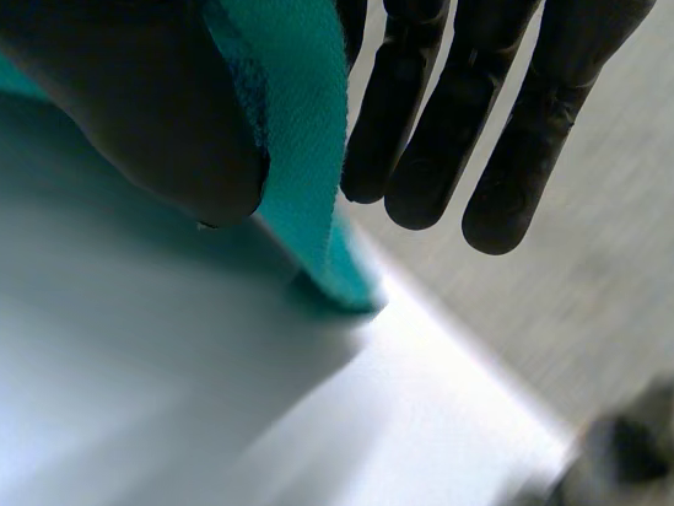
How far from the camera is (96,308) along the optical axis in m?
0.249

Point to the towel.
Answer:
(290, 73)

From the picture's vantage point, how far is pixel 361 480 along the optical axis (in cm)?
27.6

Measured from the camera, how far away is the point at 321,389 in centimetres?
31.8

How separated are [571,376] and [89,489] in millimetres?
506

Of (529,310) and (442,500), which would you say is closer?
(442,500)

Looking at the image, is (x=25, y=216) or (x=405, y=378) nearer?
(x=25, y=216)

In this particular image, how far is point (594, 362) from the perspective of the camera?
52.7 cm

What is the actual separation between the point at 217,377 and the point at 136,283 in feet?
0.246

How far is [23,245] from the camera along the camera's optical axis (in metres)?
0.252

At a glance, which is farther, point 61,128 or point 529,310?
point 529,310

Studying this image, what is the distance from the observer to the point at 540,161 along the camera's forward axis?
0.118 m

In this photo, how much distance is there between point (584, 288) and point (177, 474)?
0.468 metres

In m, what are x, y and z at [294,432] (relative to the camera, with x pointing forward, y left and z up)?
(0.271, 0.024, -0.100)

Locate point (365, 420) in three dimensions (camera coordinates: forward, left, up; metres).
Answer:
(0.322, -0.019, -0.111)

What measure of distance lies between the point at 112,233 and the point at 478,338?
428 mm

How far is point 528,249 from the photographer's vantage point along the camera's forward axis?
54.6 cm

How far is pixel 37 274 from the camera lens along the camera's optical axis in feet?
0.796
